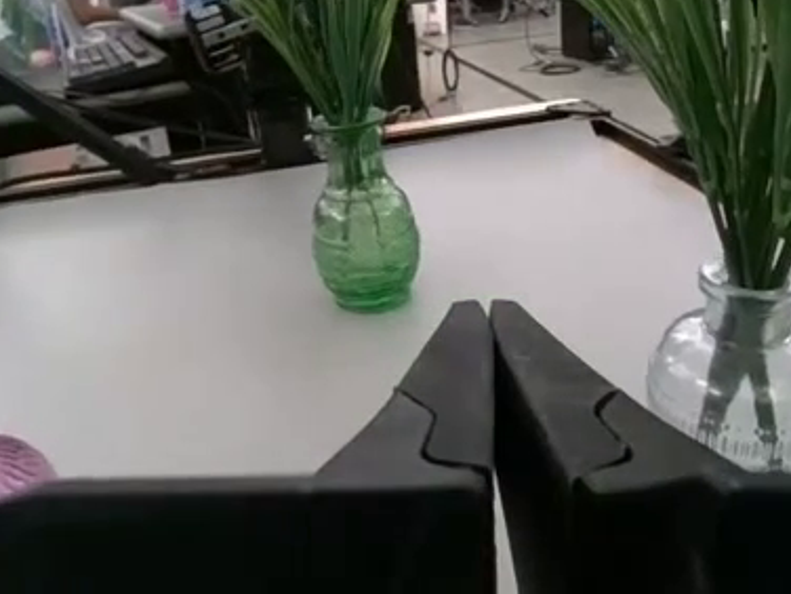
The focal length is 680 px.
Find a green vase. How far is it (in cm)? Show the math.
Location: (367, 239)
Edge pixels: (346, 125), (377, 310)
Apparent size = sqrt((377 - 346)^2 + (310 - 125)^2) = 188 px
Physical size ≈ 12.5 cm
Distance = focal length * physical size / apparent size = 680 * 12.5 / 188 = 45.2 cm
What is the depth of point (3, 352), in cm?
43.2
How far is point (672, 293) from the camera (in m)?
0.450
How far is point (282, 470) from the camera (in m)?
0.324
